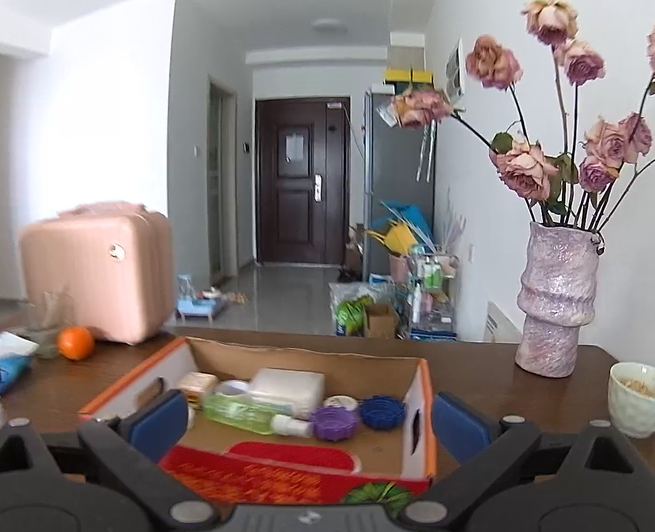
**how far is the bowl located at (642, 405) from the purple cap located at (336, 422) in real life
1: 14.7 in
2: 8.1 in**
1: 14.7 in

**What is the distance between the blue cap located at (381, 411) and the surface at (221, 378), measured point to point?
1: 14.0 in
2: 8.8 in**
2: 8.8 in

**The bowl located at (642, 405) or the surface at (500, 30), farther from camera?
1: the surface at (500, 30)
2: the bowl located at (642, 405)**
1: the surface at (500, 30)

**How far does the camera sit from the blue cap located at (381, 411)?
1: 16.9 in
2: 9.2 in
3: 5.0 in**
1: 16.9 in

**Who is nearer to the camera, the purple cap located at (336, 422) or the surface at (100, 292)?
1: the surface at (100, 292)
2: the purple cap located at (336, 422)**
2: the purple cap located at (336, 422)

